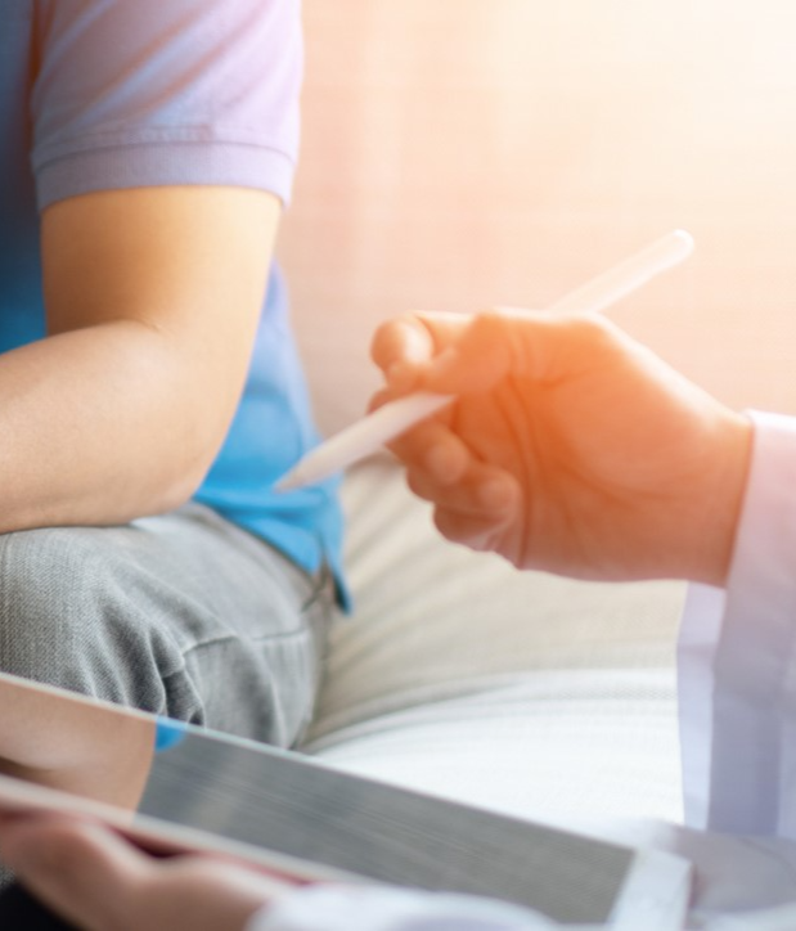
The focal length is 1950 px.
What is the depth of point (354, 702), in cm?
95.7
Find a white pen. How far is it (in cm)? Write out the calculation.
Location: (428, 404)
Opposite edges: (278, 489), (691, 238)
Apparent size = sqrt((691 - 278)^2 + (489 - 238)^2) = 483 px
Actual size ≈ 15.8 cm
Distance = focal length * actual size / apparent size = 1950 * 15.8 / 483 = 63.8 cm
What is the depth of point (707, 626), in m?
0.664
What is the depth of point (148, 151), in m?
0.831
